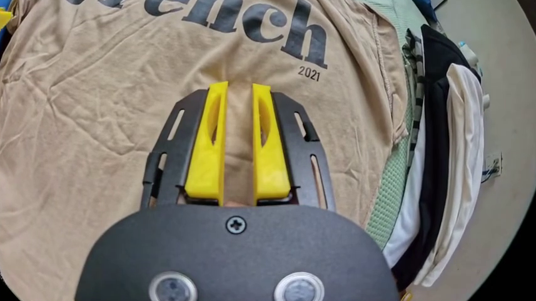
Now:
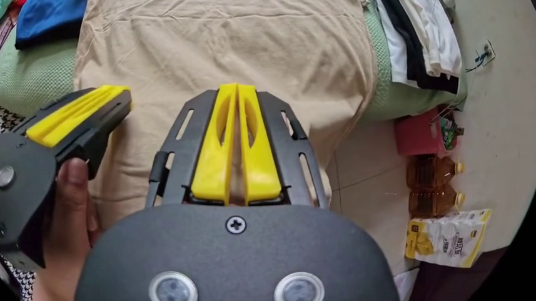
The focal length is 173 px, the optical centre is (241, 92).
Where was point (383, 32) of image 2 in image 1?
[399, 193]
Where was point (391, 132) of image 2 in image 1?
hidden
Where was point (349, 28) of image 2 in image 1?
[348, 214]
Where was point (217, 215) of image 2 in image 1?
on the gripper
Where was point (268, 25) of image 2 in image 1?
hidden
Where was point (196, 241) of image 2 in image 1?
on the gripper
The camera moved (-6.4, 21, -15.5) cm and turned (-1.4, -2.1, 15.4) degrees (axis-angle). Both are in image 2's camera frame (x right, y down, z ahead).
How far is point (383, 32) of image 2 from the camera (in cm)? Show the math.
Same point in image 1: (399, 193)
Lens distortion: too large to triangulate
Estimated depth ≈ 30.6 cm
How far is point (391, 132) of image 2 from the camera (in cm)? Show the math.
Same point in image 1: hidden, so can't triangulate
Estimated depth ≈ 76.5 cm
